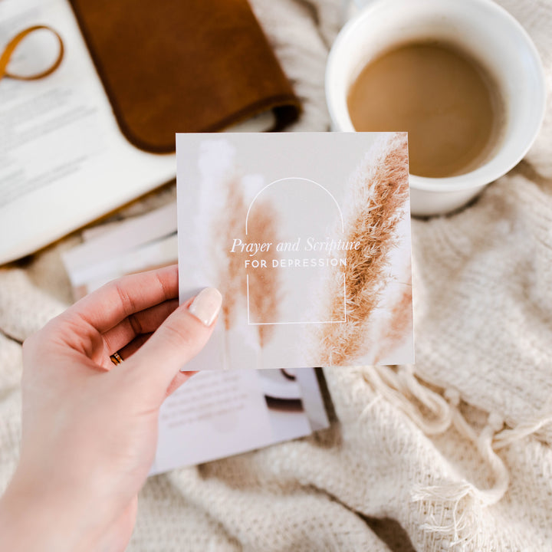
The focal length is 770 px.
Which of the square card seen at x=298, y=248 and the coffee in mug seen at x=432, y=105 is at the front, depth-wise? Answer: The square card.
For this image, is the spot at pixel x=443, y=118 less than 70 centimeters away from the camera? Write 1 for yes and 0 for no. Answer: 1
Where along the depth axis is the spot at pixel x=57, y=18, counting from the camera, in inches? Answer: Approximately 16.6 inches.
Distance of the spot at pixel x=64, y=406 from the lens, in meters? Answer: Approximately 0.281 meters.
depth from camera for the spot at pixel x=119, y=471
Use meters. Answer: Approximately 0.281 meters.
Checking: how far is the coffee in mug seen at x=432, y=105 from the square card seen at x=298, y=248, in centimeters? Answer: Approximately 12.2 centimeters.
